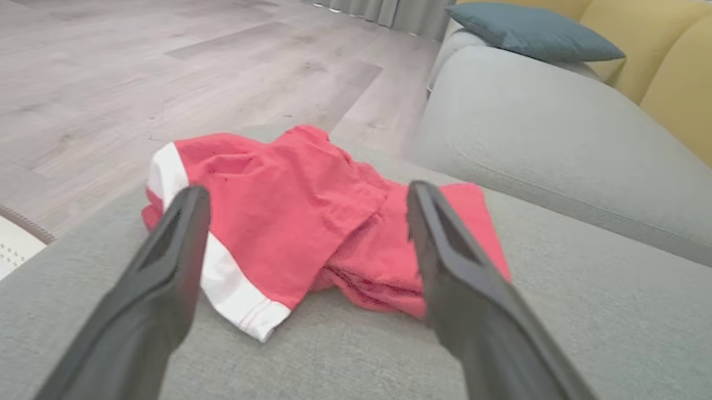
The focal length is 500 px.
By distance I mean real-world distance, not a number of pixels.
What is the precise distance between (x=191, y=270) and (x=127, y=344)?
0.020 metres

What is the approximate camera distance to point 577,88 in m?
1.362

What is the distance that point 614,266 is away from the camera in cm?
46.5

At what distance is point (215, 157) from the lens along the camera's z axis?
1.116 feet

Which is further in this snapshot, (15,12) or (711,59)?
(15,12)

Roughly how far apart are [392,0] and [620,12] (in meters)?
1.919

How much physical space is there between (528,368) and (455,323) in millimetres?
16

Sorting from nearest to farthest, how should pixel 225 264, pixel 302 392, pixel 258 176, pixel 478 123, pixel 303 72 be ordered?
pixel 302 392
pixel 225 264
pixel 258 176
pixel 478 123
pixel 303 72

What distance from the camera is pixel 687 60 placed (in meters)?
1.418

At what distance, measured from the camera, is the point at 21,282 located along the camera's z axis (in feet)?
0.927

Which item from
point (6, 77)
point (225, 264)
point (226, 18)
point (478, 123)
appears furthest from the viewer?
point (226, 18)

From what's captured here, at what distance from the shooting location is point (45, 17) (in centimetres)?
174.9

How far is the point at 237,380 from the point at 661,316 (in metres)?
0.330

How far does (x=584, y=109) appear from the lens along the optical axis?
3.554ft

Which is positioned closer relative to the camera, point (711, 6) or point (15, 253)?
point (15, 253)

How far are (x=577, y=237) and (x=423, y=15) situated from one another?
3505mm

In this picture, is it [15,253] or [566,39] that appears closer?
[15,253]

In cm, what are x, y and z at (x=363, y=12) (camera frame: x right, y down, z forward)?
(6.0, -143.0, 373.5)

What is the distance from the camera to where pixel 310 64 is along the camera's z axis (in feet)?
7.132

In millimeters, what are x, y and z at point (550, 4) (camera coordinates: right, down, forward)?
(1045, -1054, 2710)

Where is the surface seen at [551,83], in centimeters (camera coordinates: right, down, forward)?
(49.3, -29.7, 129.6)

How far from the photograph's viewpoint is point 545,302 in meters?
0.381

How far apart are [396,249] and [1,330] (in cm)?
23.8
